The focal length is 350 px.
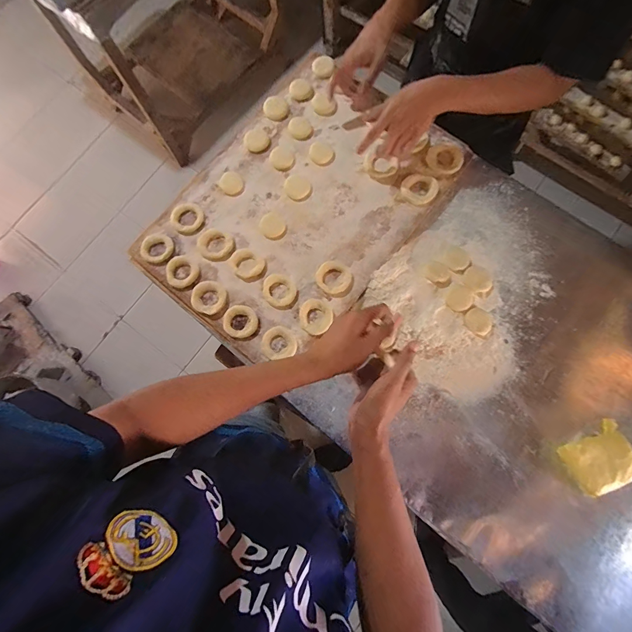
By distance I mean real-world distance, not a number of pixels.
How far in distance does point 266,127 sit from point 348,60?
0.20m

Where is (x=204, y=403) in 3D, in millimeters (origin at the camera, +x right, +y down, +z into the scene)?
(-146, 114, 456)

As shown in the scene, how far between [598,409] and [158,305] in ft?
5.52

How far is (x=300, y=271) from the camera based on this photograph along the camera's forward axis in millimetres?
678

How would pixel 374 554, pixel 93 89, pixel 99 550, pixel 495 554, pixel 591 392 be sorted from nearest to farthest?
pixel 99 550
pixel 374 554
pixel 495 554
pixel 591 392
pixel 93 89

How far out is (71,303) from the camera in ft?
5.44

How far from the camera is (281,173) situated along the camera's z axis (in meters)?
0.72

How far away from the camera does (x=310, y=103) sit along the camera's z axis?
0.75 m

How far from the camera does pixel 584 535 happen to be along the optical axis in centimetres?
59.4

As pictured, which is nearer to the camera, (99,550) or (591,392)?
(99,550)

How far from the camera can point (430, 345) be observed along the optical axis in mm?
635

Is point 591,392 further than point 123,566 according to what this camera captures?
Yes

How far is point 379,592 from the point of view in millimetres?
409

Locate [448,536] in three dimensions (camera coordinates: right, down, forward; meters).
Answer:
(0.227, 0.376, 0.597)

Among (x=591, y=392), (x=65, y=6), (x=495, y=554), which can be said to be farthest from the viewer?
(x=65, y=6)

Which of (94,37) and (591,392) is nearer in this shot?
(591,392)

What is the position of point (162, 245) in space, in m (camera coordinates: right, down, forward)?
(-0.309, -0.143, 0.705)

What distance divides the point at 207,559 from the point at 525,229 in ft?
2.44

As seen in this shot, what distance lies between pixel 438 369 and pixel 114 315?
5.129 feet

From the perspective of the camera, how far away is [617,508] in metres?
0.59

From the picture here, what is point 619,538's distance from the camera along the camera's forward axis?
0.58m

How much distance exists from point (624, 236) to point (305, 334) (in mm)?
1755

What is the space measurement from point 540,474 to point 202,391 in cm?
58.3
